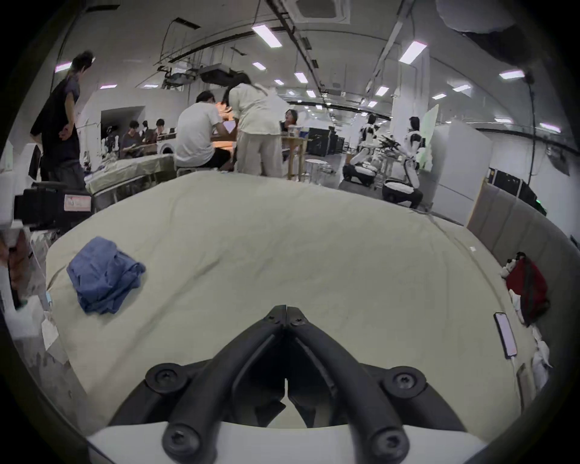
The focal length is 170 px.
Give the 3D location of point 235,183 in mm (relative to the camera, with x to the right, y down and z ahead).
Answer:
(-293, -259, 864)

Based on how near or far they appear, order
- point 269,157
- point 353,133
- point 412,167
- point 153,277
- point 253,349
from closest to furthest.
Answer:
point 253,349 < point 153,277 < point 269,157 < point 412,167 < point 353,133

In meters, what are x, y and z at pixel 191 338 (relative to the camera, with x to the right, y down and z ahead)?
(-0.146, 0.159, 0.198)

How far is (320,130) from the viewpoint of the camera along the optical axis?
6.320m

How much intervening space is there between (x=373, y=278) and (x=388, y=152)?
357.2cm

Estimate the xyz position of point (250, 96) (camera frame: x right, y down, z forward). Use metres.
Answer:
(-0.341, -1.178, 1.171)

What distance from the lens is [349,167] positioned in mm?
3256

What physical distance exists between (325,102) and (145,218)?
26.548ft

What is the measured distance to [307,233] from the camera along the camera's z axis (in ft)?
1.606

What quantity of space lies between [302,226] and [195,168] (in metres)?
1.397

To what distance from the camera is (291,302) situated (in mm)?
284

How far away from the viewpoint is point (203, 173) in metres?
1.041

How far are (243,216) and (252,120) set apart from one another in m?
1.125

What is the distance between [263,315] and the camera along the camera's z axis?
0.255m

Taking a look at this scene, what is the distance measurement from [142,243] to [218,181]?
2.051 feet

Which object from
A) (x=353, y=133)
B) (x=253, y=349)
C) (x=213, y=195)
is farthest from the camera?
(x=353, y=133)

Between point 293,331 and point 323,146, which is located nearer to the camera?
point 293,331

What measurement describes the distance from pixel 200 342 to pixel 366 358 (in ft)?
0.814

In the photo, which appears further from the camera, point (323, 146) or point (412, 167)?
point (323, 146)

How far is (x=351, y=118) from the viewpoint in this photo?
5.874 metres

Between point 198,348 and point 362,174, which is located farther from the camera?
point 362,174

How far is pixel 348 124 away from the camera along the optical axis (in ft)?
19.719

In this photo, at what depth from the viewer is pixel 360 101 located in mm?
5474
